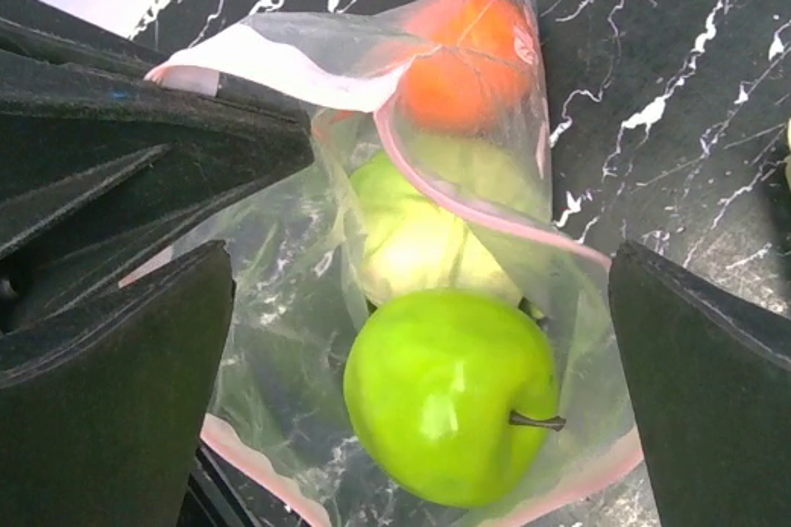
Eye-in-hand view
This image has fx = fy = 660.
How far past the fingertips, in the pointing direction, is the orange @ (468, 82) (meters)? around 0.155 m
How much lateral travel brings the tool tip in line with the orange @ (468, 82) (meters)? right 0.024 m
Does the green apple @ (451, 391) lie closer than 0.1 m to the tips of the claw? yes
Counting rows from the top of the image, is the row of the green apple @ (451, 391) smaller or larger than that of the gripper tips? larger
